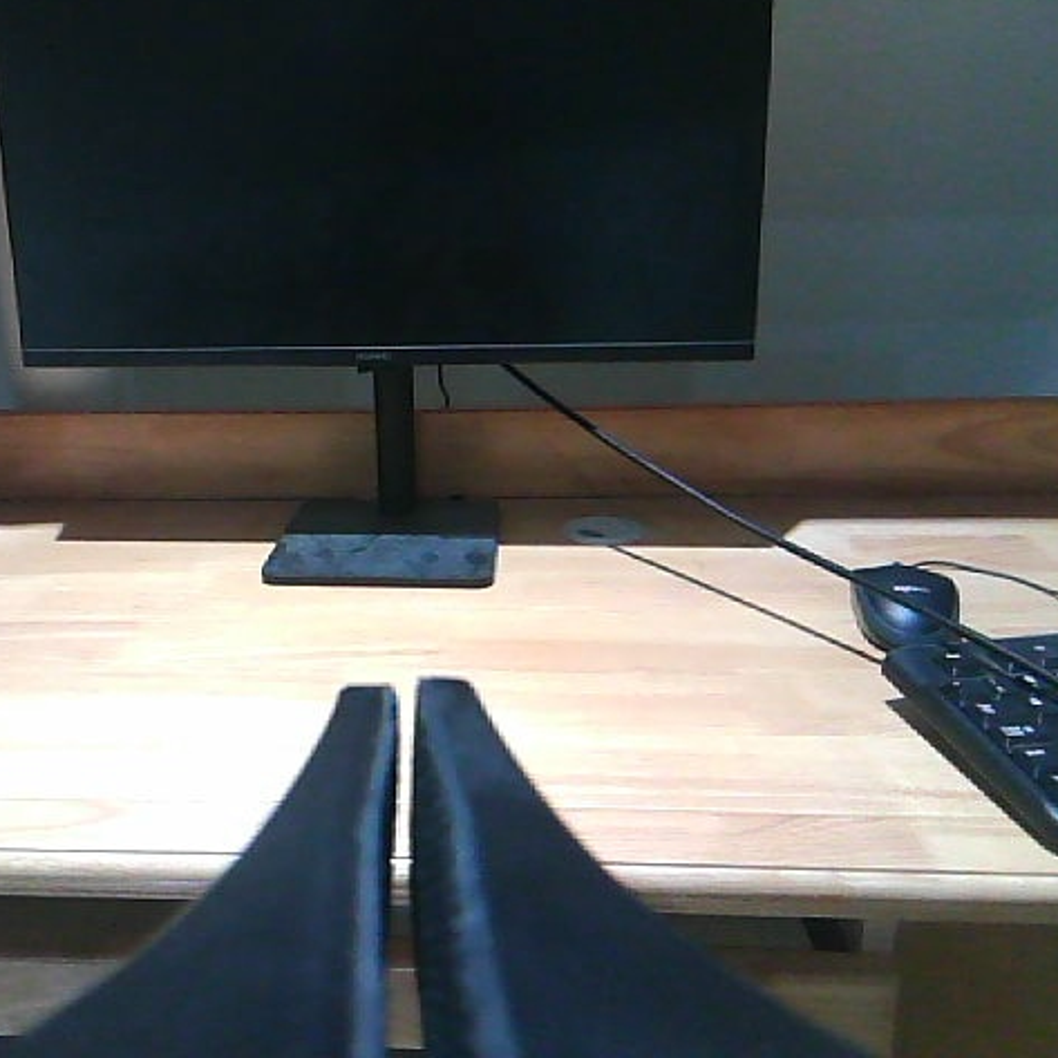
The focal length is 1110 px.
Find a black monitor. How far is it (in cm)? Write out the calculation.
Position in the image: (381, 162)
Edge pixels: (14, 285), (757, 285)
Apparent span = 757 - 14 = 743 px
Real span ≈ 53.3 cm
Depth = focal length × real span / apparent span = 1110 × 53.3 / 743 = 79.6 cm
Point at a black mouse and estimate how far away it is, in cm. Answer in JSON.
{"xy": [904, 600], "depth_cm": 67.2}
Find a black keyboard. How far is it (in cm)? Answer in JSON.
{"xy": [1030, 734], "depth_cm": 53.6}
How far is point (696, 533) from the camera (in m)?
0.887
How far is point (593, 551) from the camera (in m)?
0.857
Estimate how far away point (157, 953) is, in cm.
7.0
